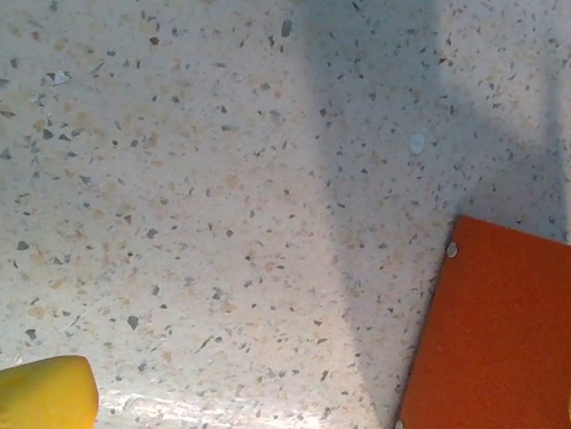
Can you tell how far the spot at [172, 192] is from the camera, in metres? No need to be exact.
The depth is 0.15 metres.
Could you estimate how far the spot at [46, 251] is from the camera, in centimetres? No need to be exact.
The camera is 14 centimetres from the spot at [46, 251].
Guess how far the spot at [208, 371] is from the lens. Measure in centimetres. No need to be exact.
Roughly 17 centimetres from the viewpoint.
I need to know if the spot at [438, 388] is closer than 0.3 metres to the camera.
Yes
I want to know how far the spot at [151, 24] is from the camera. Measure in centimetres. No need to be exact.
The camera is 14 centimetres from the spot at [151, 24].
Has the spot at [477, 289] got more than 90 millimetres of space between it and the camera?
Yes
